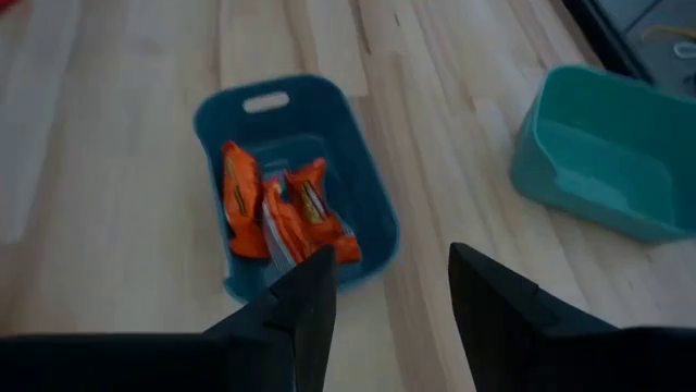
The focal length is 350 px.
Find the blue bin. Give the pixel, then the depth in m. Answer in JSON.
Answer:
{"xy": [370, 218], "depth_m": 0.242}

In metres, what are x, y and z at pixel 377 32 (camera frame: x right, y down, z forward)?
(0.028, -0.173, 0.368)

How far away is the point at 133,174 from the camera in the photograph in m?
0.28

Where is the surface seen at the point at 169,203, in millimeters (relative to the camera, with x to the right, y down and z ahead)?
(-139, 3, 269)

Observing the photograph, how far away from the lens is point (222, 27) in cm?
35.7

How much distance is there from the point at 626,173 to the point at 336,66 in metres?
0.28

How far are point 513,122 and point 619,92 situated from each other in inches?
3.14

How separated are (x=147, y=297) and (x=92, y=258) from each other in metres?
0.05

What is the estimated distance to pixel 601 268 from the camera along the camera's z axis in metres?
0.27

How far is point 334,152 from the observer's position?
289mm

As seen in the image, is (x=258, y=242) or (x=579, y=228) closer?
(x=258, y=242)

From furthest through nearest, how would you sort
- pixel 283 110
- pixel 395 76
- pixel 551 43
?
pixel 551 43
pixel 395 76
pixel 283 110

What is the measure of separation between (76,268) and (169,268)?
0.207 ft

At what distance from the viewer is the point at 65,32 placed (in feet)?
1.12

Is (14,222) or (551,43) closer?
(14,222)

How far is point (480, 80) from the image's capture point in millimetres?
346

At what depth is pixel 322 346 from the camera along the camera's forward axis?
0.281 feet

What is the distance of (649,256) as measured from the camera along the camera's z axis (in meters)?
0.27
